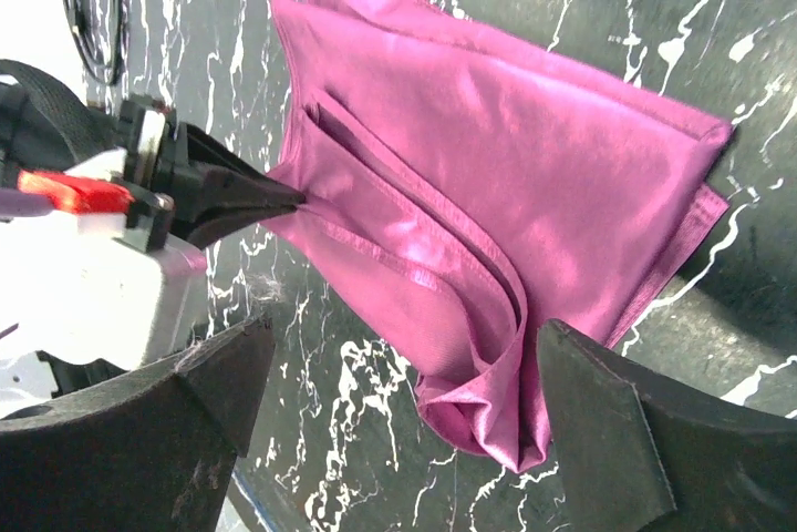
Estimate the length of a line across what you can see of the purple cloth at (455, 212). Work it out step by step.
Actual span ≈ 16.9 cm
Edge pixels: (399, 351), (524, 42)
Apparent span = √((524 - 399)² + (351 - 42)²) = 333 px
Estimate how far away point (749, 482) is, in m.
0.054
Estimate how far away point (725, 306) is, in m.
0.169
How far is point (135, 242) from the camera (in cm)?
14.5
